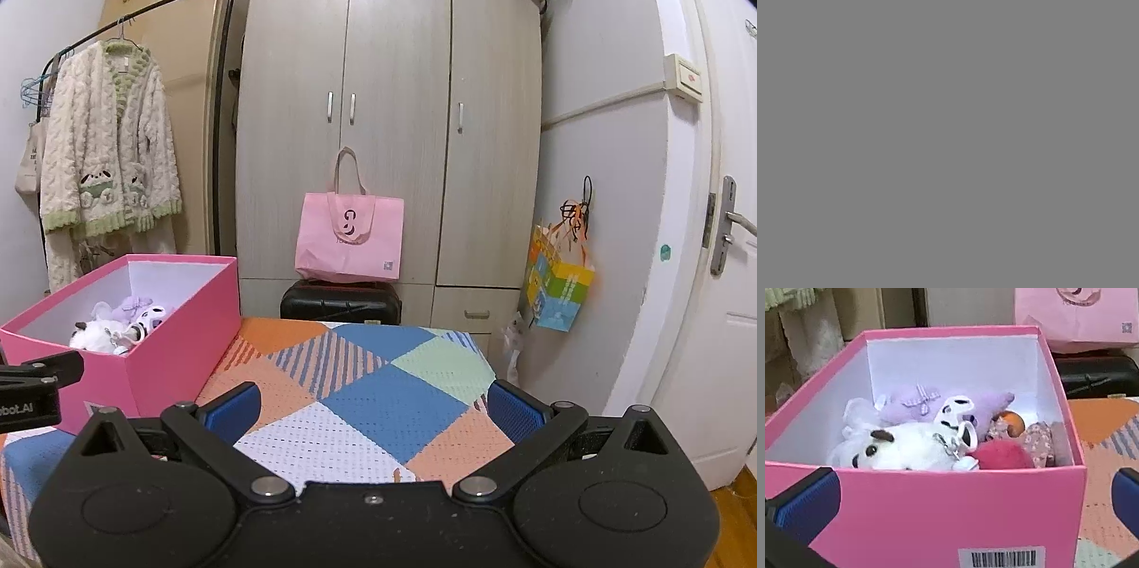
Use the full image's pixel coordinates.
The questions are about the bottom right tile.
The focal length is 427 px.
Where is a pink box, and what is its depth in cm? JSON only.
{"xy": [921, 522], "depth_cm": 22.6}
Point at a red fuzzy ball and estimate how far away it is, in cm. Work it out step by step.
Pixel: (1001, 454)
Endpoints: (971, 455), (1027, 453)
Size in the image = sqrt((1027 - 971)^2 + (455 - 453)^2) = 56 px
Real size: about 4.2 cm
Distance = focal length * real size / size in the image = 427 * 4.2 / 56 = 32.0 cm
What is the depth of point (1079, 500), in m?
0.214
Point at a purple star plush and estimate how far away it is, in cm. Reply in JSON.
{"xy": [921, 403], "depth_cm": 39.2}
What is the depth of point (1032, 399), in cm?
49.8
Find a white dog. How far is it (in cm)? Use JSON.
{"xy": [892, 449], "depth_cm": 28.9}
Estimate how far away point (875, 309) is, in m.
1.317
